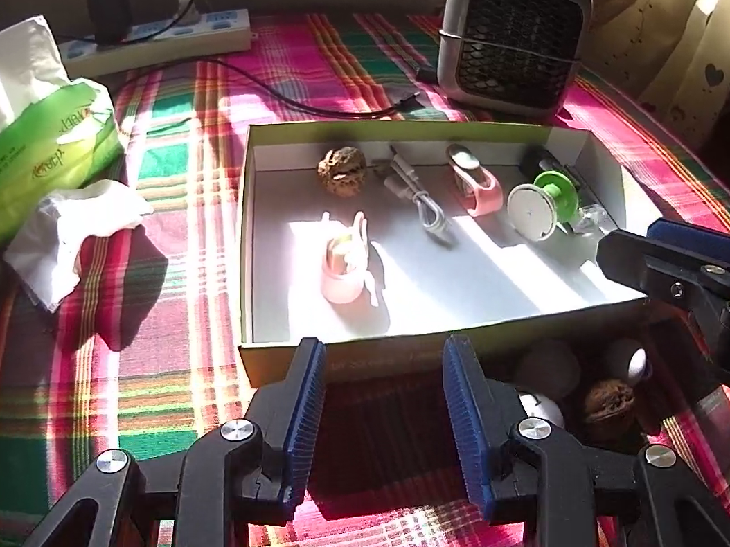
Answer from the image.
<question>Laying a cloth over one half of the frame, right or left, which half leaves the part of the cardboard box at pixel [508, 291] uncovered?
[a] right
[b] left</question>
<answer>b</answer>
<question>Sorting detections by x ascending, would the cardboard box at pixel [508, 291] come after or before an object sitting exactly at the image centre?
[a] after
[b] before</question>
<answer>a</answer>
